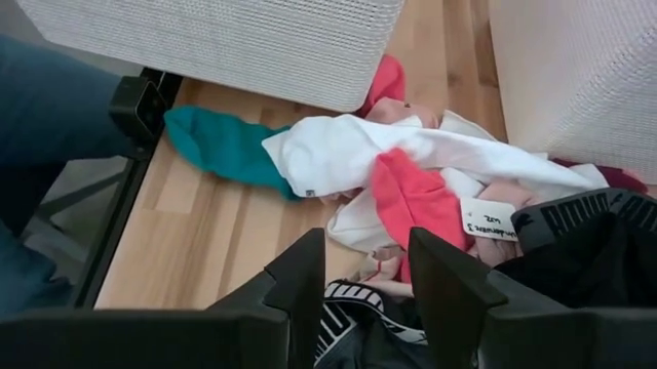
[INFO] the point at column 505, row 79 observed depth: 412 millimetres
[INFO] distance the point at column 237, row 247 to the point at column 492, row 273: 268 millimetres
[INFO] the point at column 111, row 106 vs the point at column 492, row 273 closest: the point at column 492, row 273
